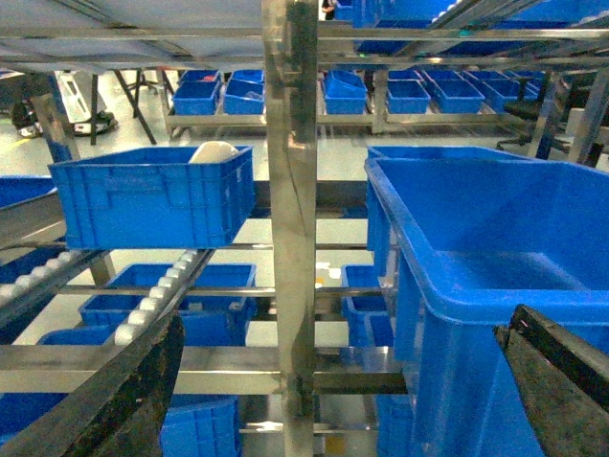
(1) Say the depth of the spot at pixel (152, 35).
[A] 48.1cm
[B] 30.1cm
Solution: A
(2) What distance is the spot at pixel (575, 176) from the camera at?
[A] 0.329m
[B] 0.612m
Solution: B
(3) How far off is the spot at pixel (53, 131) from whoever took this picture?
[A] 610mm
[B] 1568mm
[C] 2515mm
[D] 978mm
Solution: D
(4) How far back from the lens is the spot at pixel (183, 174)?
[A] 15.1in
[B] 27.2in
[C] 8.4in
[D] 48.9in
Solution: B
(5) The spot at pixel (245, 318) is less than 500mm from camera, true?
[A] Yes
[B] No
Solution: B
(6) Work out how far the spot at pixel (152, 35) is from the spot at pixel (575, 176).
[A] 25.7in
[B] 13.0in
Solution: A
